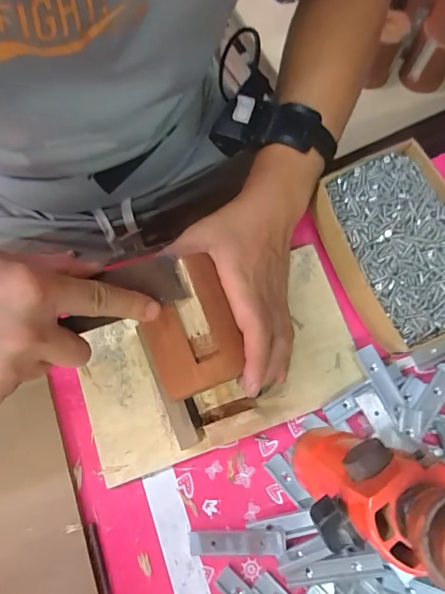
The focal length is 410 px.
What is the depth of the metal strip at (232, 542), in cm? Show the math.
Edge pixels: (189, 542), (286, 542)
True size ≈ 8.2 cm
Size in the image = 286 − 189 = 97 px
Depth = focal length × true size / size in the image = 410 × 8.2 / 97 = 34.7 cm
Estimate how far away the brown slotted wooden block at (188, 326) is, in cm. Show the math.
Edge pixels: (176, 260), (223, 383)
True size ≈ 10.1 cm
Size in the image = √((223 − 176)² + (383 − 260)²) = 132 px
Depth = focal length × true size / size in the image = 410 × 10.1 / 132 = 31.4 cm
